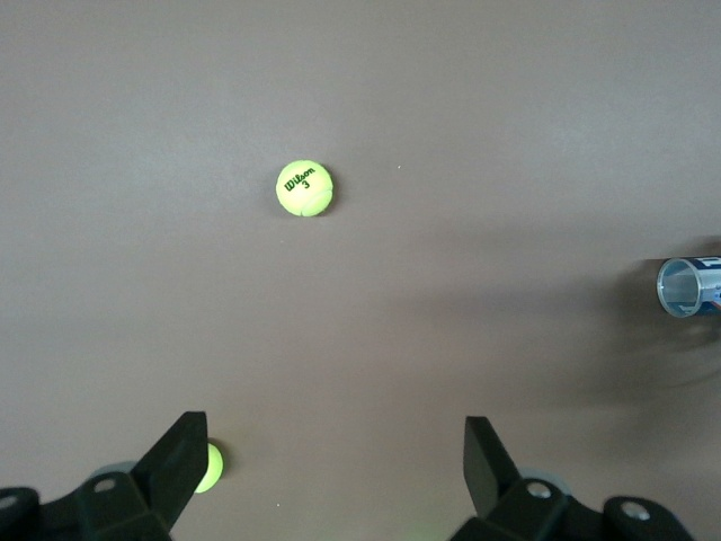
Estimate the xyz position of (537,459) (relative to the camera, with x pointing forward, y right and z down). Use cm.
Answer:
(64.1, 25.7, 27.2)

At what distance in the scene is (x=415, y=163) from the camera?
56.5 centimetres

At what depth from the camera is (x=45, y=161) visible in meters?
0.570

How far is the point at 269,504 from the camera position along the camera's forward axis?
0.661 m

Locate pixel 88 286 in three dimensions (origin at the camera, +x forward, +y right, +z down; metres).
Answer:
(0.601, -0.382, 0.016)

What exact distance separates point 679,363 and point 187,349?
69.8cm

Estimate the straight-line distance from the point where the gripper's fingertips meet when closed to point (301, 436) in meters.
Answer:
0.512

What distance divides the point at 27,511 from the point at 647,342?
697 millimetres

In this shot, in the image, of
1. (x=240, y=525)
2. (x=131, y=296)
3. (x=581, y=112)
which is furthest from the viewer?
(x=240, y=525)

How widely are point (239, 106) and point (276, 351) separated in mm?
329

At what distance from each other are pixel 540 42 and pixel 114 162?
0.565 m

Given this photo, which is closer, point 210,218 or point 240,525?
point 210,218

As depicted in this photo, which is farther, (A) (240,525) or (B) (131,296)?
(A) (240,525)

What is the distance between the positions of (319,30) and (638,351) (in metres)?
0.607

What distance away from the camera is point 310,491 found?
656 mm

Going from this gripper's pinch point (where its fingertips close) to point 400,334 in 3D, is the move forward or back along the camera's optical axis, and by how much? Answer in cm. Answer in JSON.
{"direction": "forward", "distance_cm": 44.3}

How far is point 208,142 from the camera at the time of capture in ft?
1.848

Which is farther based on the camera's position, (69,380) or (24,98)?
(69,380)

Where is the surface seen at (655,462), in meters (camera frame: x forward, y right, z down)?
(0.641, 0.431, 0.277)

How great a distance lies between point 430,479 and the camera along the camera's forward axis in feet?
2.130

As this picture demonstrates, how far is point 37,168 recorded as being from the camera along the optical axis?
57.2 cm

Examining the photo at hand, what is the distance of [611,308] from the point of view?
0.599 m

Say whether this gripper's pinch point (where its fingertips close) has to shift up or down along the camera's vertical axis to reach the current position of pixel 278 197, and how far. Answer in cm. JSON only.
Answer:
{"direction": "up", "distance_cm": 16.5}

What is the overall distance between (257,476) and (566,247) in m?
0.553

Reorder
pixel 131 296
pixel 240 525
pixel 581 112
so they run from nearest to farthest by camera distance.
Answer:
pixel 581 112 → pixel 131 296 → pixel 240 525

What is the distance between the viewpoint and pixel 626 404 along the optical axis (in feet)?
2.050

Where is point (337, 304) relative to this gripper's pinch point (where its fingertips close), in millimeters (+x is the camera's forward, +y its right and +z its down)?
(437, -26, -22)
